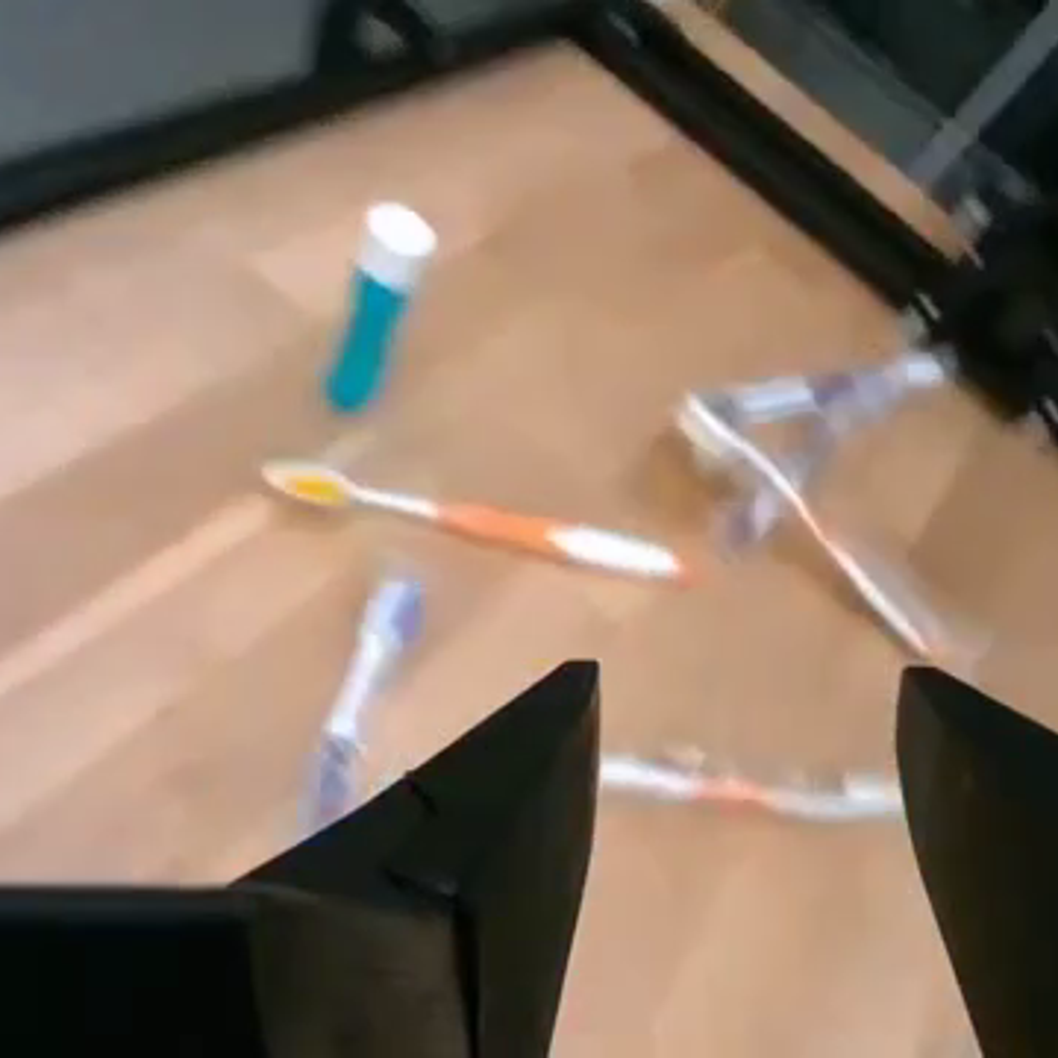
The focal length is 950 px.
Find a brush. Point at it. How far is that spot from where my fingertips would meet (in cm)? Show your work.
Where the fingertips would meet: at (746, 705), depth: about 11.0 cm
Brush: at (312, 483), depth: about 37.5 cm
Forward = object depth - fingertip depth = 37.5 - 11.0 = 26.5 cm
Right of the fingertips: about -14.7 cm
Down from the fingertips: about -4.1 cm
Total distance = sqrt(forward^2 + right^2 + down^2) = sqrt(26.5^2 + (-14.7)^2 + (-4.1)^2) = 30.6 cm
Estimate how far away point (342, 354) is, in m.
0.39
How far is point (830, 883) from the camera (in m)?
0.39
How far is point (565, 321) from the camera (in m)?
0.50
